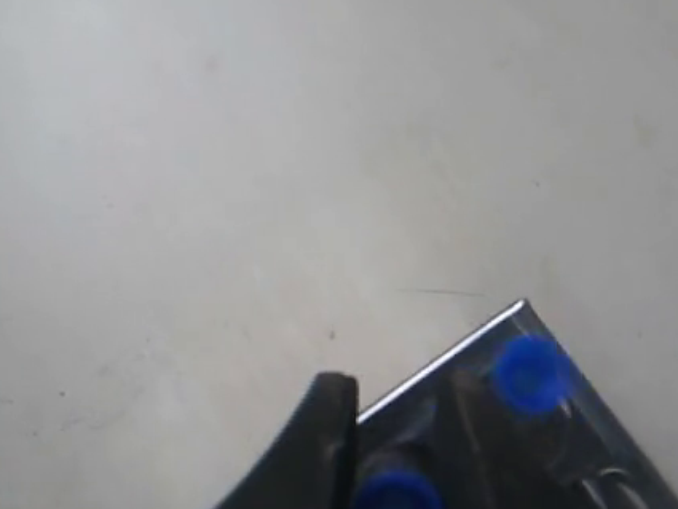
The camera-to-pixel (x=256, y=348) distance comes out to 24.7 cm.
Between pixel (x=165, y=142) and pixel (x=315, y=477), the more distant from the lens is pixel (x=165, y=142).
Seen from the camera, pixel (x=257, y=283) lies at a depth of 25.1 cm.
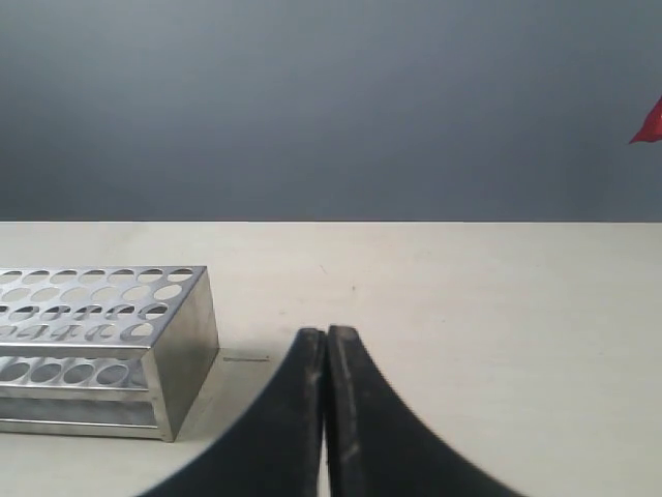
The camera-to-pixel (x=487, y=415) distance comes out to 37.4 cm.
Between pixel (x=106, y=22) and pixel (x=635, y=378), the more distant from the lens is pixel (x=106, y=22).
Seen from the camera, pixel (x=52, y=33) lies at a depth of 90.4 cm.
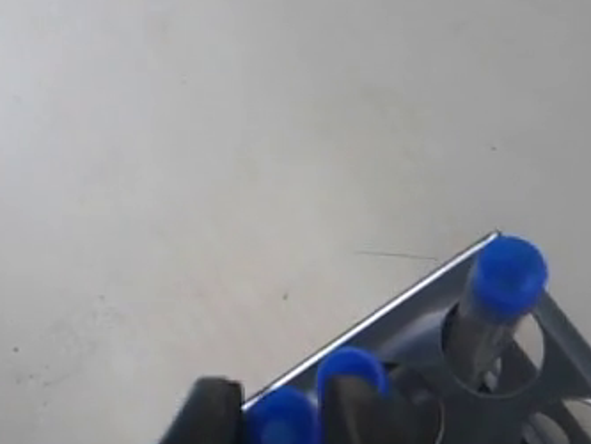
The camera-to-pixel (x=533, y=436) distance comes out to 17.4 cm.
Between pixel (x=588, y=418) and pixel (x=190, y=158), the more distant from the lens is pixel (x=190, y=158).
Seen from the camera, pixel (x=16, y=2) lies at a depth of 29.8 cm.
